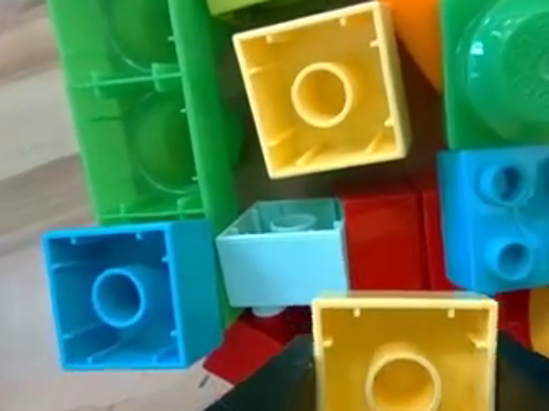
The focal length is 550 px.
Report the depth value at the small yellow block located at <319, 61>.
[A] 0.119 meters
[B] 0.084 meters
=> [A] 0.119 meters
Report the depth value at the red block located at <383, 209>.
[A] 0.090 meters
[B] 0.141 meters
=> [B] 0.141 meters
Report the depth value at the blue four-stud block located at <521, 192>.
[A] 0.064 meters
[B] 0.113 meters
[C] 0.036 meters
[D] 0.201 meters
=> [B] 0.113 meters
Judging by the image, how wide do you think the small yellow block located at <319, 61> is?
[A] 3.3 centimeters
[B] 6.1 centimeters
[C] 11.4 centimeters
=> [A] 3.3 centimeters
